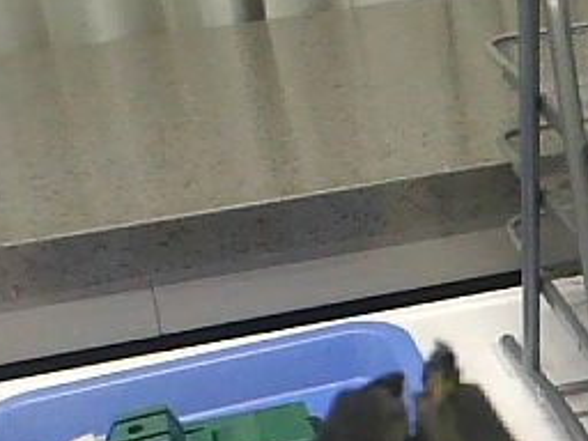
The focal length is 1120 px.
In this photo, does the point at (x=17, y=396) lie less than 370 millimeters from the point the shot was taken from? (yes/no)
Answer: no
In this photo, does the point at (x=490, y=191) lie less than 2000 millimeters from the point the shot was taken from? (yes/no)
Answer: yes
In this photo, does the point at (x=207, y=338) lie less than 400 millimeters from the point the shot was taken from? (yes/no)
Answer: no
